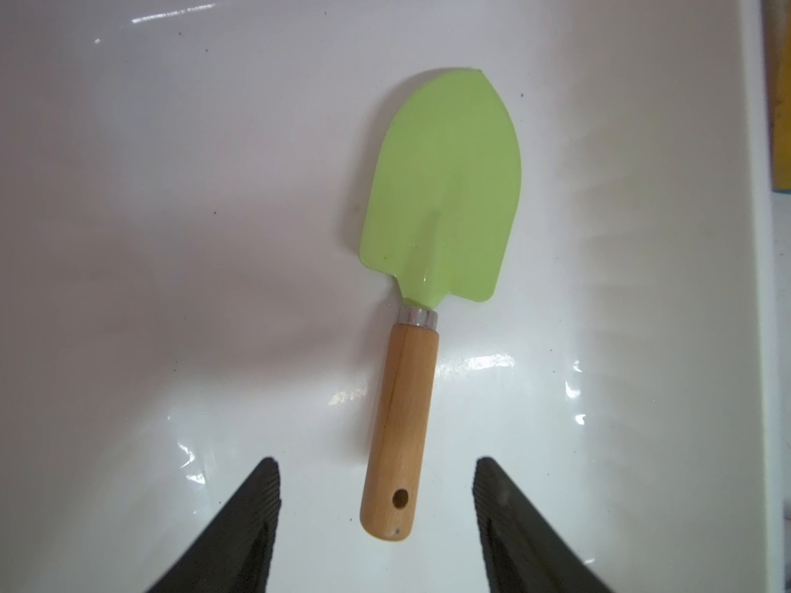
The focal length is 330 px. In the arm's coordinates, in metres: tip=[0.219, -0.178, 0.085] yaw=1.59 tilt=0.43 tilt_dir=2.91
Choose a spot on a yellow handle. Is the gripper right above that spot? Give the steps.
Yellow handle: at (389, 499)
Going straight down, the gripper lands at: (360, 394)
Error right in the picture ≈ 0.009 m
Error up in the picture ≈ -0.031 m
Picture right, in the arm's axes = (cos(yaw), sin(yaw)) = (cos(1.59), sin(1.59)) = (-0.019, 1.000)
Picture up, in the arm's axes = (-sin(yaw), cos(yaw)) = (-1.000, -0.019)
Move = error right × picture right + error up × picture up = 0.009 × (-0.019, 1.000) + (-0.031) × (-1.000, -0.019) = (0.031, 0.010) m
Target = tip + move = (0.219, -0.178) + (0.031, 0.010) = (0.250, -0.168) m
Distance to move = √(0.031² + 0.010²) = 0.033 m
Lined up (within 0.02 m)? 0.033 ≥ 0.02, so no
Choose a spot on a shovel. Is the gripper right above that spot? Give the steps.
Shovel: at (445, 190)
Going straight down, the gripper lands at: (360, 394)
Error right in the picture ≈ 0.038 m
Error up in the picture ≈ 0.088 m
Picture right, in the arm's axes = (cos(yaw), sin(yaw)) = (cos(1.59), sin(1.59)) = (-0.019, 1.000)
Picture up, in the arm's axes = (-sin(yaw), cos(yaw)) = (-1.000, -0.019)
Move = error right × picture right + error up × picture up = 0.038 × (-0.019, 1.000) + 0.088 × (-1.000, -0.019) = (-0.089, 0.036) m
Target = tip + move = (0.219, -0.178) + (-0.089, 0.036) = (0.130, -0.142) m
Distance to move = √((-0.089)² + 0.036²) = 0.096 m
Lined up (within 0.02 m)? 0.096 ≥ 0.02, so no
